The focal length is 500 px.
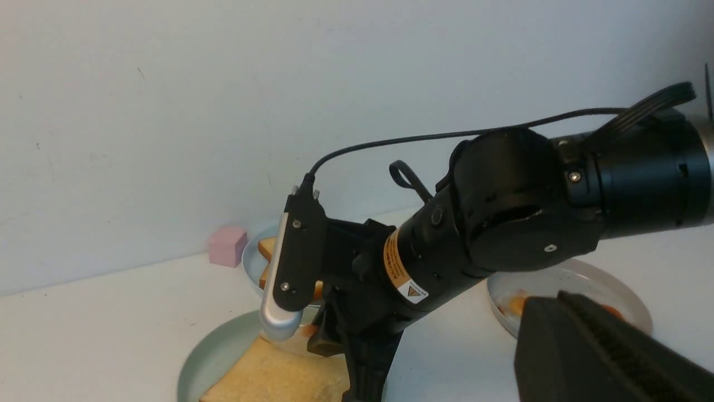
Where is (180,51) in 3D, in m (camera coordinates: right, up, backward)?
(-0.186, 0.160, -0.521)

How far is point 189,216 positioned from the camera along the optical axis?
0.620 metres

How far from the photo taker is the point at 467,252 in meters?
0.256

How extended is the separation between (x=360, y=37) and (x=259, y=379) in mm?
400

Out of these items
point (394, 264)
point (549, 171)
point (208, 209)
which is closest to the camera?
point (549, 171)

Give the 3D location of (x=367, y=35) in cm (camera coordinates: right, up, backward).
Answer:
(0.8, 20.6, -60.6)

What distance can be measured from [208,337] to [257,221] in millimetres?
208

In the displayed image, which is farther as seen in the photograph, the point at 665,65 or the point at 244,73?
the point at 665,65

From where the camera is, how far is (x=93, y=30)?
0.477 m

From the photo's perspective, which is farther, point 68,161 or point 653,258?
point 653,258

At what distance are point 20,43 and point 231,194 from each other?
0.865 ft

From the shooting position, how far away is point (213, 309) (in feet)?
1.854

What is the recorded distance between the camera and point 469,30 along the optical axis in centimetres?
67.1

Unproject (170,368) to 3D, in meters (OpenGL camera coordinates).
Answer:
(-0.182, -0.154, -0.484)

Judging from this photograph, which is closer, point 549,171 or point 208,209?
point 549,171

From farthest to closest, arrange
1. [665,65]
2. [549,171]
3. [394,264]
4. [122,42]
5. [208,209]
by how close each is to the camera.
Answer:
1. [665,65]
2. [208,209]
3. [122,42]
4. [394,264]
5. [549,171]

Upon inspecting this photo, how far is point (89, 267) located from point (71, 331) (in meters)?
0.097

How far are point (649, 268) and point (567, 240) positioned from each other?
0.605 m

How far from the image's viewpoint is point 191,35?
0.519 meters

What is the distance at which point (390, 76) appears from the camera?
0.649 meters

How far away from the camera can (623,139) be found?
23.4 cm

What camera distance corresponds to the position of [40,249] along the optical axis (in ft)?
1.821

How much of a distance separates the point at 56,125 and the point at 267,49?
8.94 inches
